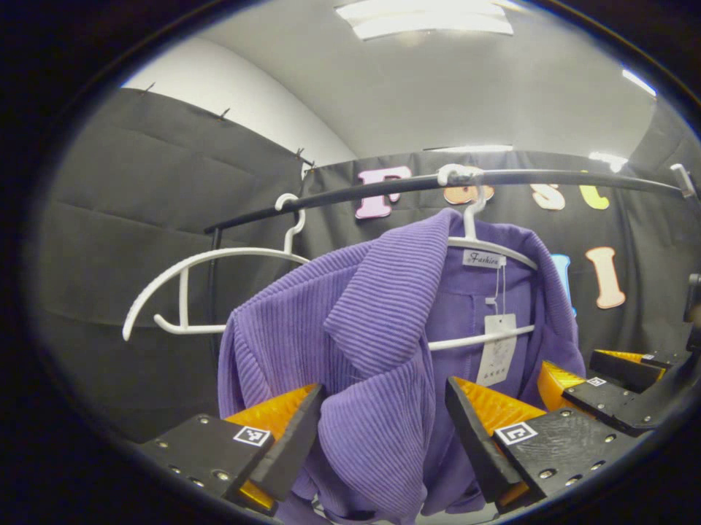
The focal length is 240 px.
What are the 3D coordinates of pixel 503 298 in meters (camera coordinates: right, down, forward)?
(0.153, 0.042, 0.197)

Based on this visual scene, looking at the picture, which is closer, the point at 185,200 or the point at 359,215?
the point at 185,200

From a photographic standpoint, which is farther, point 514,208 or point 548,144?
point 548,144

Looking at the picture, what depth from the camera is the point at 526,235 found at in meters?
0.19

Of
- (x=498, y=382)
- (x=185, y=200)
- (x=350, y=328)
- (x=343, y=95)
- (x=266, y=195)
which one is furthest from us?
(x=343, y=95)

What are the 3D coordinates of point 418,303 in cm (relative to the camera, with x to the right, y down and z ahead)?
(3.7, 2.6, 12.4)

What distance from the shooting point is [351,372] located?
139mm

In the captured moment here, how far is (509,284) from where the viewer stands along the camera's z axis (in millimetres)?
199

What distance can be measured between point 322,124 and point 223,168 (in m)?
1.58

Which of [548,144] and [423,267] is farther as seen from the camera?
[548,144]

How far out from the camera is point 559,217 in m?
0.71

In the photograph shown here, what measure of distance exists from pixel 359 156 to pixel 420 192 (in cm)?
211.2

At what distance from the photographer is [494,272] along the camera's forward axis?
19.7cm

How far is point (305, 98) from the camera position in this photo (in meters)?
1.66

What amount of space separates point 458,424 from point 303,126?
2209 mm

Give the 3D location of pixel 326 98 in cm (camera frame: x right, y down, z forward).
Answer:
(-28.5, -174.3, 167.8)

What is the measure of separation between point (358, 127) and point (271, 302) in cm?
264.4

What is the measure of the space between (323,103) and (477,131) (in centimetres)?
167.9

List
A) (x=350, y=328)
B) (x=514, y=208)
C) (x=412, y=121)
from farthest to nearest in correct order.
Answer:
(x=412, y=121), (x=514, y=208), (x=350, y=328)

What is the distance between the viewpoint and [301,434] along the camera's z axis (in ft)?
0.27

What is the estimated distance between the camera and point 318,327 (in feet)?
0.48

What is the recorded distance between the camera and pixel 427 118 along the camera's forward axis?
1.89 meters

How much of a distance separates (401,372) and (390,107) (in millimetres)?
2474
